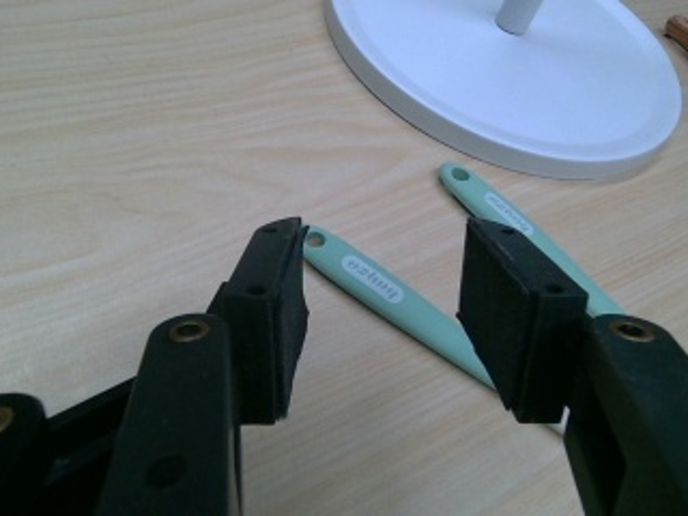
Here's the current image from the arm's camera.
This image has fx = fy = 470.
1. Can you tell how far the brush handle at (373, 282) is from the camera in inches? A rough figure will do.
6 inches
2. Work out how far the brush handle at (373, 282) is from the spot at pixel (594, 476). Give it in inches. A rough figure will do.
4 inches
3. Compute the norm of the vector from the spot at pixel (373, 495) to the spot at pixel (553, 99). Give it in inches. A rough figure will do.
8 inches
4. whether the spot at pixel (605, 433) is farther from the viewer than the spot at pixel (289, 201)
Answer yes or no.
no
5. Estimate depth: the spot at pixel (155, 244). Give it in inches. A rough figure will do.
6 inches
